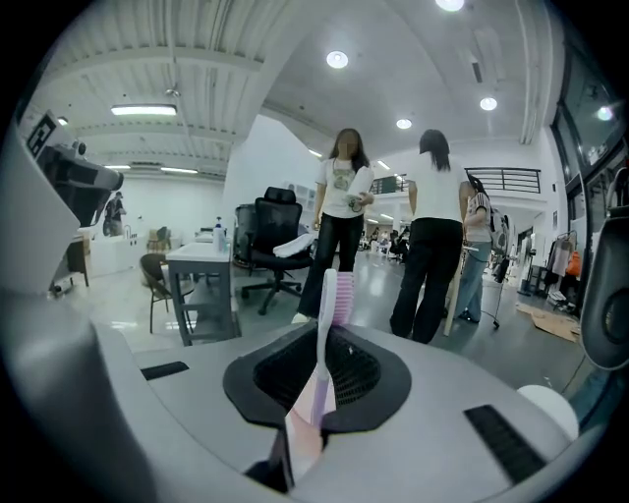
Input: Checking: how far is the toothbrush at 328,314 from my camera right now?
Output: That's 9.6cm.
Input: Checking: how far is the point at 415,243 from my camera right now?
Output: That's 87.6cm.
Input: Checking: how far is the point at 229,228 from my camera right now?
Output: That's 244.0cm.
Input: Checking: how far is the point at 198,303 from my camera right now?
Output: That's 79.5cm.
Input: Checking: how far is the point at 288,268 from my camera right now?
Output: That's 113.7cm.
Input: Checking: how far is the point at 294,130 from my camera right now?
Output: That's 516.9cm.
